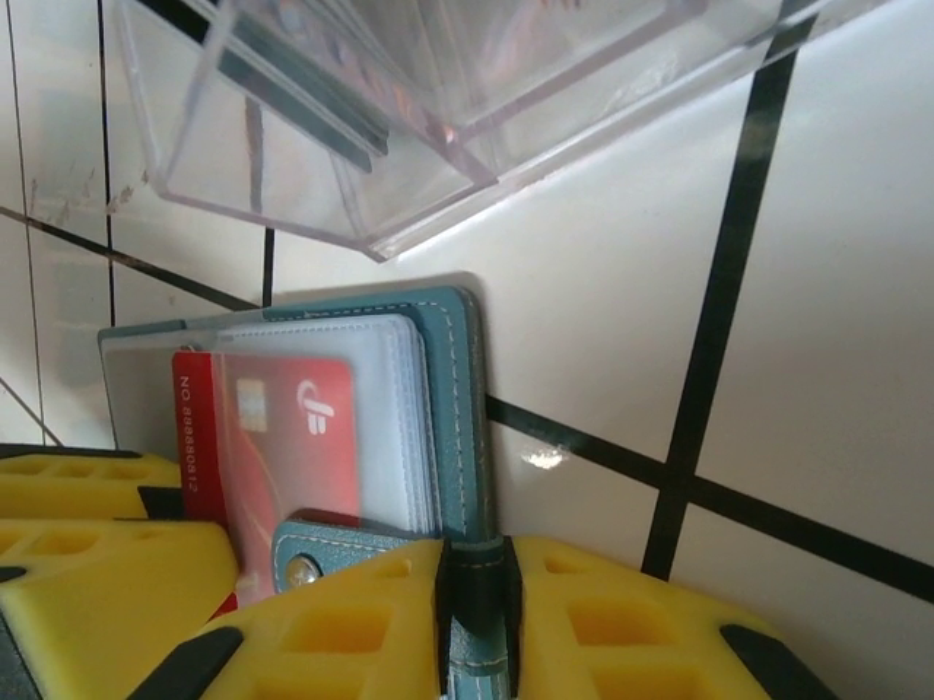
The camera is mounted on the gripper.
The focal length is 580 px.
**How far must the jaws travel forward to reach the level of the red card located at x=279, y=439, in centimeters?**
approximately 2.9 centimeters

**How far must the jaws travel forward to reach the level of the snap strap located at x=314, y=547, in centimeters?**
approximately 1.4 centimeters

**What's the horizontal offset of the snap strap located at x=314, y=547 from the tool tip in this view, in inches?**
left: 1.2 inches

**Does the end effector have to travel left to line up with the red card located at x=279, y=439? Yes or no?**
yes

